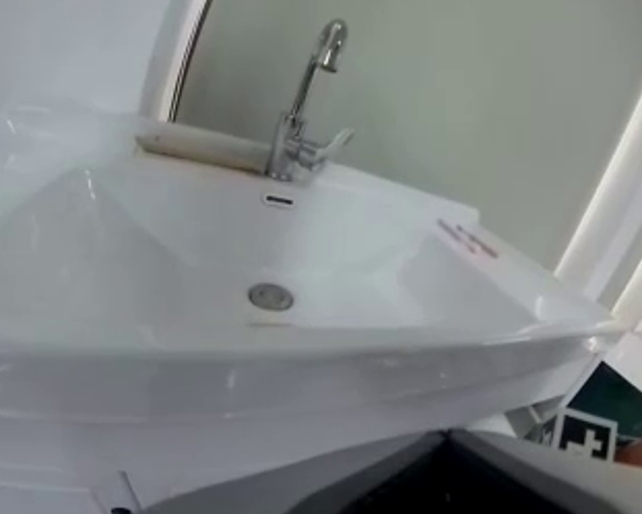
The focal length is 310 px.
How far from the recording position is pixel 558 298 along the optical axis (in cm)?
43.3

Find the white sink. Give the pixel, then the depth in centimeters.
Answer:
(186,273), 47.6 centimeters

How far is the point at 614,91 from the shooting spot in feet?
2.557

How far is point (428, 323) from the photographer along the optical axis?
498 millimetres

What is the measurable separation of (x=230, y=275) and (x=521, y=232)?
101.6cm

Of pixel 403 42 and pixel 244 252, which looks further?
pixel 403 42

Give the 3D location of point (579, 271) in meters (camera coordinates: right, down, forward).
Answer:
(1.147, 0.048, 1.078)

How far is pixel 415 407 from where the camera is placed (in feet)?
0.826

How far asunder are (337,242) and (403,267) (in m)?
0.145

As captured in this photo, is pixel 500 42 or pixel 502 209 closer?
pixel 500 42

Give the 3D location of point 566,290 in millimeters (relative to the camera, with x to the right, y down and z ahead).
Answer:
(457, 58, 460)

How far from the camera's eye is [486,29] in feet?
2.123

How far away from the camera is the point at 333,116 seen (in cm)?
70.6

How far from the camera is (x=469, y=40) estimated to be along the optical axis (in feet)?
2.161

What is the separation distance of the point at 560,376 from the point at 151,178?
66.4 centimetres

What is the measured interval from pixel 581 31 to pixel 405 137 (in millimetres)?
741

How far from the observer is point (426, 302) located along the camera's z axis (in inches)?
21.04

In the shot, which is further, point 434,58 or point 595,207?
point 595,207
